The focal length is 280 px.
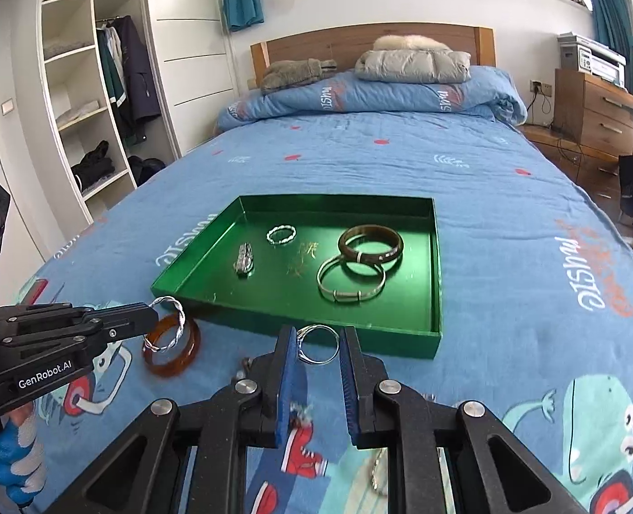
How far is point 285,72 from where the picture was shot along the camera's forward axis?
1.186 meters

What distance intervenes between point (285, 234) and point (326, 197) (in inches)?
3.11

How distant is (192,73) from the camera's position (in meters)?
1.347

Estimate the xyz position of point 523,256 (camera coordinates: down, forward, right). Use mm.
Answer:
(-2, 275, 255)

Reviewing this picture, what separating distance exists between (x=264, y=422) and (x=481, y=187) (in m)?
0.518

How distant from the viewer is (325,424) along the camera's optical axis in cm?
17.6

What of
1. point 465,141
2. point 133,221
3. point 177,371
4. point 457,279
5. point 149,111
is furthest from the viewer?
point 149,111

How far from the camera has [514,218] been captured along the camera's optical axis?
1.124 feet

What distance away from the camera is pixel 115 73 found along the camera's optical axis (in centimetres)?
93.8

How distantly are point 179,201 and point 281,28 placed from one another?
64.56 inches

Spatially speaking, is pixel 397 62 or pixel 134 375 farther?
pixel 397 62

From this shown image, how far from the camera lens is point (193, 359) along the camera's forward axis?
9.38 inches

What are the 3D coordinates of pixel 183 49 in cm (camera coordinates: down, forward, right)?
(-128.1, 121.5, -81.7)

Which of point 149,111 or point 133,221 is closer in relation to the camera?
point 133,221

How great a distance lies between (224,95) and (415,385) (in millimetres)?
2081

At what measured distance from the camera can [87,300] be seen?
1.127 ft

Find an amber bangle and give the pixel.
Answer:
(174, 353)

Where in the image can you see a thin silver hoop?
(320, 326)

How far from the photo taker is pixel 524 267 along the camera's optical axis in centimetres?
26.0
